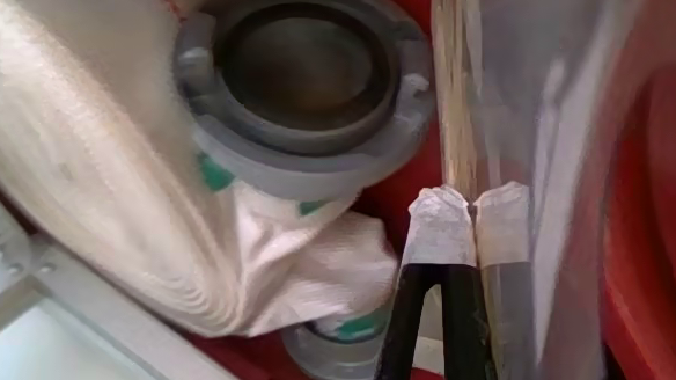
- the surface at (408, 12) distance from lens: 341 mm
- the surface at (36, 56) / the surface at (225, 108) distance: 85 mm
- the surface at (36, 56) depth from viewpoint: 321 mm
- distance from camera to the surface at (223, 162): 300 mm
- the surface at (360, 115) distance to camera: 303 mm
- the surface at (154, 14) camera range: 323 mm
- the surface at (134, 46) observed depth: 318 mm
